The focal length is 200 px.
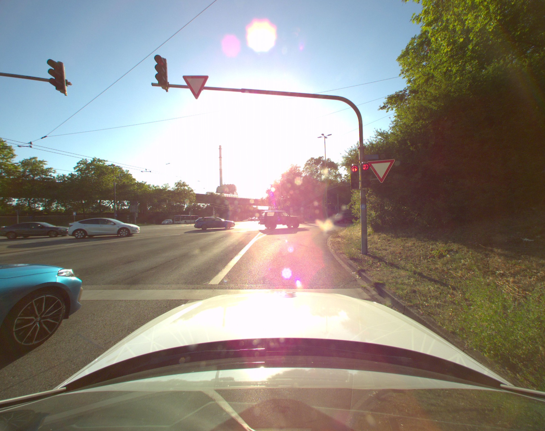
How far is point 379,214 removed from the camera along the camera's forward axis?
988 cm

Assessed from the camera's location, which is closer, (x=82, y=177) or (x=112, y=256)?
(x=112, y=256)

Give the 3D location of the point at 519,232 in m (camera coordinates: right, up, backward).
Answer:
(5.68, -0.42, -4.76)

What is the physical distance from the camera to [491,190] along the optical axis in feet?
20.1

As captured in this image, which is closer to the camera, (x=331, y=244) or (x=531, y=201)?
(x=531, y=201)

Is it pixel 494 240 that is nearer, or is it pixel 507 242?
pixel 507 242

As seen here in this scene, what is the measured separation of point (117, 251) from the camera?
9.48m

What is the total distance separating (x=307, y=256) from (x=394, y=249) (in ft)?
9.67

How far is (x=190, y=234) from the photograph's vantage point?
17.8 metres

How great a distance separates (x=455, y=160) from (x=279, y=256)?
6.77 meters

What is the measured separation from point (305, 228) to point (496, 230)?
16062mm

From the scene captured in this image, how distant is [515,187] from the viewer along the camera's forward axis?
563 cm

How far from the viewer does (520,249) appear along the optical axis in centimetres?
428

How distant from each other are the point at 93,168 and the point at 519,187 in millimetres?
73240

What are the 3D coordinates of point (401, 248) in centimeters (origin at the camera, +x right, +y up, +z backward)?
(421, -112, -684)

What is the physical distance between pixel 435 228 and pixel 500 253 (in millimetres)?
2964

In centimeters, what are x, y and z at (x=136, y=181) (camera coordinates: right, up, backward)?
(-4352, 998, -6354)

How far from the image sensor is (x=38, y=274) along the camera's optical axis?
248 centimetres

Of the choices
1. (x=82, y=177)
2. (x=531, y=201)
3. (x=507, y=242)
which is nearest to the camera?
(x=507, y=242)

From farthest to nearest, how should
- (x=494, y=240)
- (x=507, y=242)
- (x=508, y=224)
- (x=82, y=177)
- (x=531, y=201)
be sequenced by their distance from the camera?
1. (x=82, y=177)
2. (x=531, y=201)
3. (x=508, y=224)
4. (x=494, y=240)
5. (x=507, y=242)

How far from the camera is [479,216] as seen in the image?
21.3 feet

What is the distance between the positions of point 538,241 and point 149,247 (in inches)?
532

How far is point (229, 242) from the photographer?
11610 mm
